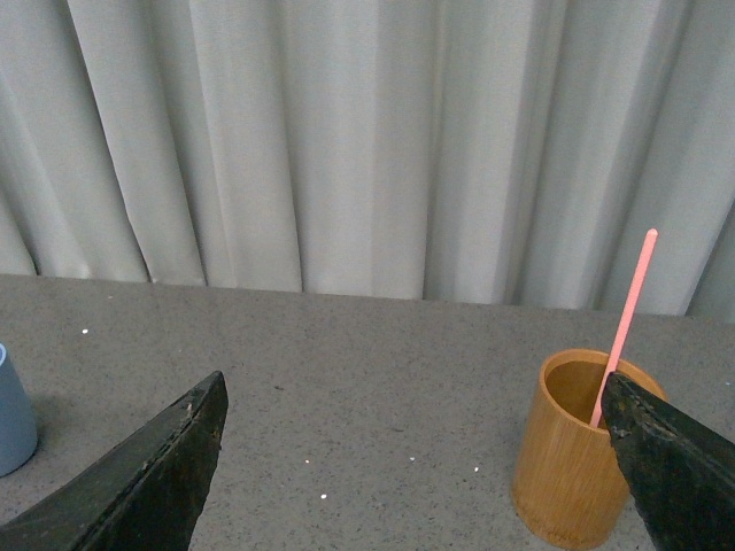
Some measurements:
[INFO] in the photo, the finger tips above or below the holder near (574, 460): Above
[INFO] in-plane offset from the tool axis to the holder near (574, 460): Right: 126 mm / down: 179 mm
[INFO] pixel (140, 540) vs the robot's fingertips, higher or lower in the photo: Lower
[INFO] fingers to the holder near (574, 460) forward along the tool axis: 121 mm
